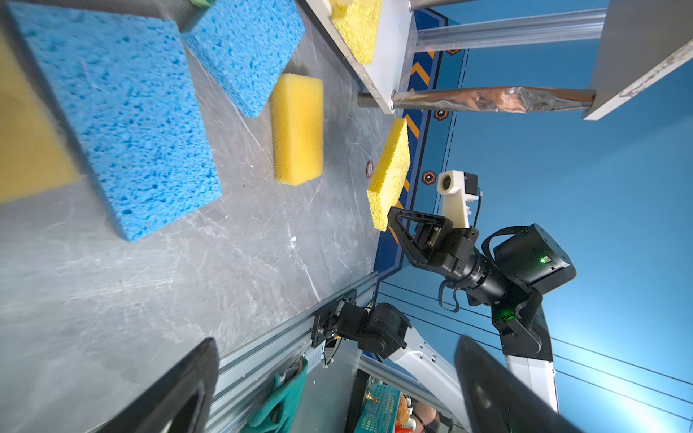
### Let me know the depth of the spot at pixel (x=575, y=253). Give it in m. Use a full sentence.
The depth of the spot at pixel (x=575, y=253) is 0.622 m.

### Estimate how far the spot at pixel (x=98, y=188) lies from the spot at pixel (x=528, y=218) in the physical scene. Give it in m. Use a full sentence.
Measured point to point, the spot at pixel (x=528, y=218) and the spot at pixel (x=98, y=188) are 0.850 m apart.

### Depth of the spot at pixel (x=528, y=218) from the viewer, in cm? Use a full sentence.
The z-distance from the camera to the spot at pixel (x=528, y=218) is 66.7 cm.

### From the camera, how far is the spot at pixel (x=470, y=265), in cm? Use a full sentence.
Relative to the camera, the spot at pixel (x=470, y=265) sits at a depth of 32.5 cm.

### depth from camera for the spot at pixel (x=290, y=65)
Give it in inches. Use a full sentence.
Along the camera's viewing axis, the spot at pixel (x=290, y=65) is 11.1 in out.

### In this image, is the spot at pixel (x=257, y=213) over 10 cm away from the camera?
Yes.

